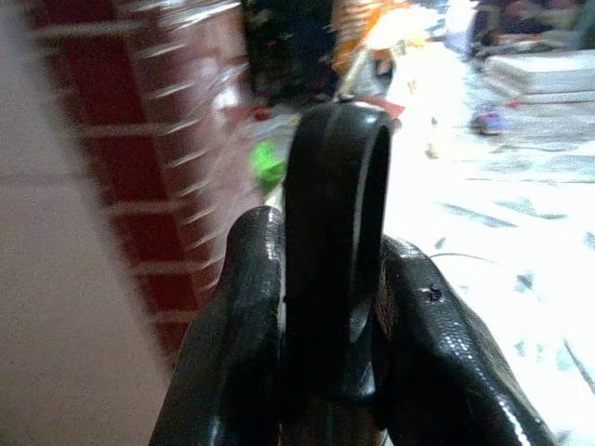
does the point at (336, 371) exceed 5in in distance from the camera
No.
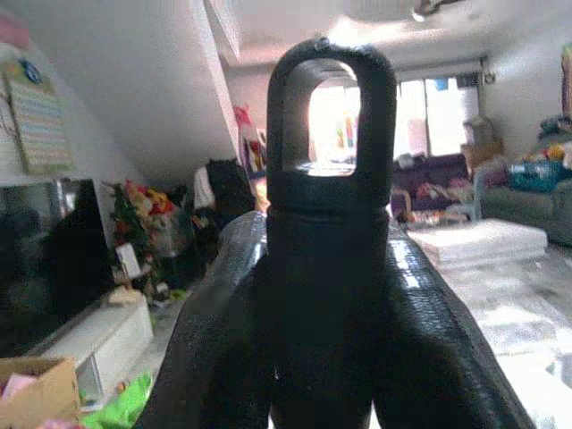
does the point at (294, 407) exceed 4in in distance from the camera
No.
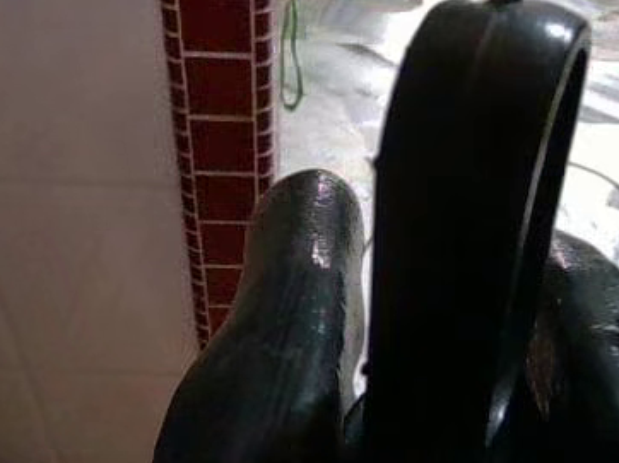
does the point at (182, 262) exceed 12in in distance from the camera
Yes.
